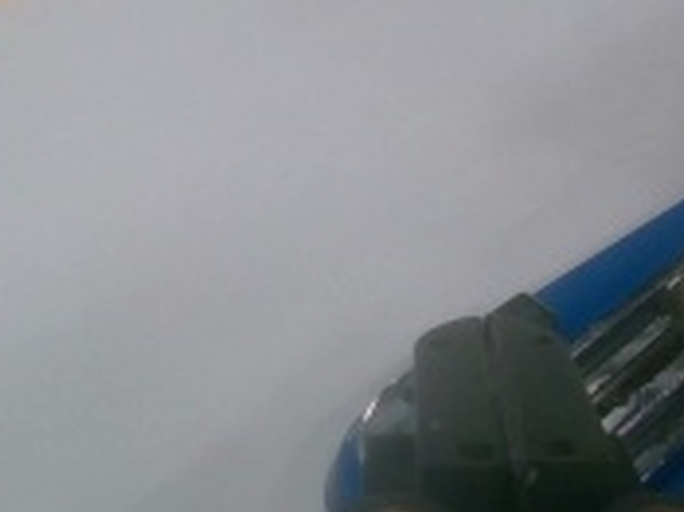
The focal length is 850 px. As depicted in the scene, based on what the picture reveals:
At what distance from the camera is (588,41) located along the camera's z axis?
0.777ft

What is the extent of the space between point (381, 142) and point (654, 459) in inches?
4.70

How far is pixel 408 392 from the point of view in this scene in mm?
115

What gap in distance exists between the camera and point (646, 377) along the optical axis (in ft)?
0.36

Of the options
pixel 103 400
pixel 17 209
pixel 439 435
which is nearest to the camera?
pixel 439 435

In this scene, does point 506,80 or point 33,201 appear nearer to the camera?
point 33,201

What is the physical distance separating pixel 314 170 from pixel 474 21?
0.256 ft

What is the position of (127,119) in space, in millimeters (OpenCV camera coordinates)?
(-51, -32, 210)

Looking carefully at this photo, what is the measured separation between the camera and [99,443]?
0.479 ft

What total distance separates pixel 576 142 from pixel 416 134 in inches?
1.52

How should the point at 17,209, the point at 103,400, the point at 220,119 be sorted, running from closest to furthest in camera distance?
the point at 103,400 → the point at 17,209 → the point at 220,119

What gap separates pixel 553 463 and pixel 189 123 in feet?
0.50

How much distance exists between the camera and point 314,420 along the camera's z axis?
149 mm

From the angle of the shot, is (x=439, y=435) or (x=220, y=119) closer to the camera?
(x=439, y=435)

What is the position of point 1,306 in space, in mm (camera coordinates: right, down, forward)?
(-65, 10, 168)

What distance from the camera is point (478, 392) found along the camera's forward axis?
0.298 feet

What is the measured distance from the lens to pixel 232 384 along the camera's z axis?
155mm

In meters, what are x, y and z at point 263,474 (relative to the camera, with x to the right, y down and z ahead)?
(-0.013, 0.037, 0.141)

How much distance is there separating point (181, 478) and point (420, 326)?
5.3 cm

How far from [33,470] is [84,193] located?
0.229 feet

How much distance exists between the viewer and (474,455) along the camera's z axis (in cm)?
8.1

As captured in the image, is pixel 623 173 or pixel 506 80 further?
pixel 506 80

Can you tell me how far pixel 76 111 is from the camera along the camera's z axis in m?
0.21
